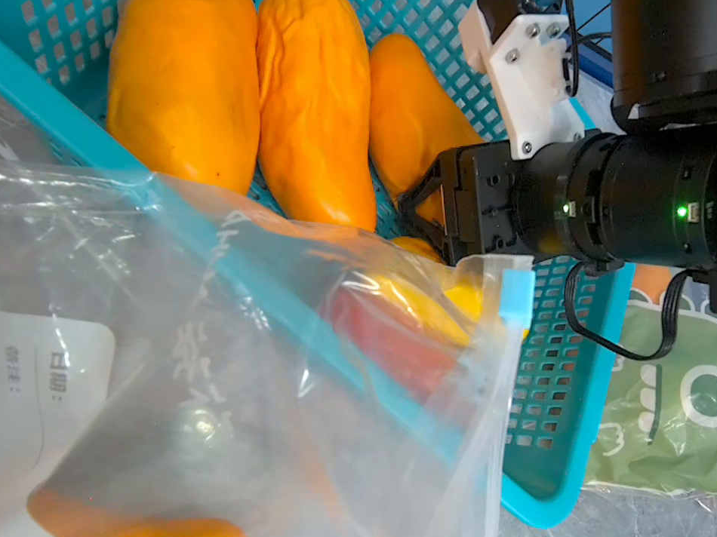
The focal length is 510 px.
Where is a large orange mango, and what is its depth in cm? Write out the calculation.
Position in the image: (181, 58)
Edge pixels: (109, 70), (257, 75)
Size in pixels = √((257 − 109)² + (75 − 70)²) = 148 px
Actual size ≈ 6.9 cm
Depth = focal length × actual size ÷ size in pixels = 510 × 6.9 ÷ 148 = 23.8 cm
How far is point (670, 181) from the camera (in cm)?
19.6
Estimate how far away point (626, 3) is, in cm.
18.9
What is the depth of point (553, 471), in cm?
28.2
